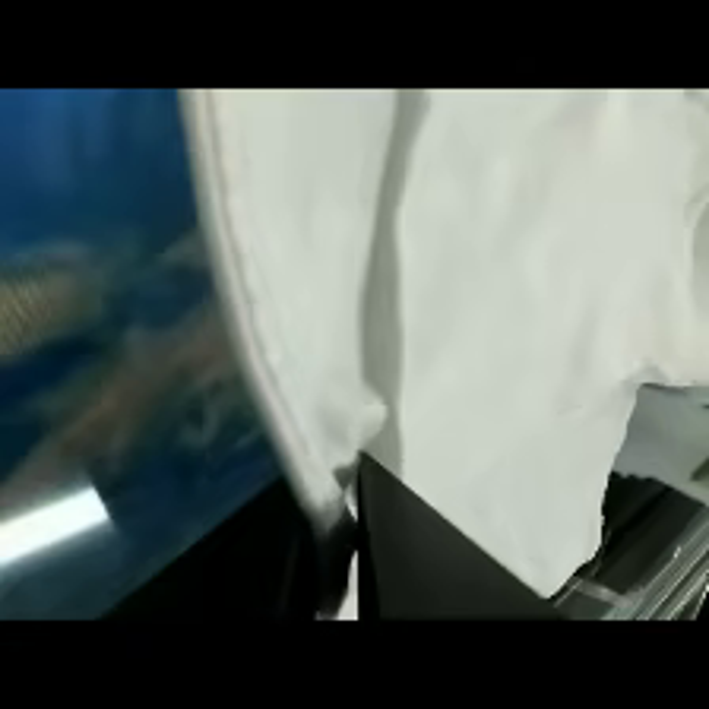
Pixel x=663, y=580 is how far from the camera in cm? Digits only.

57.8

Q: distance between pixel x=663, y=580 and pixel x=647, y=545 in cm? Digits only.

5.8

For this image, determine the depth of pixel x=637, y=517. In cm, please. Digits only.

52.1

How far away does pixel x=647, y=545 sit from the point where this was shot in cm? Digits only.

54.1

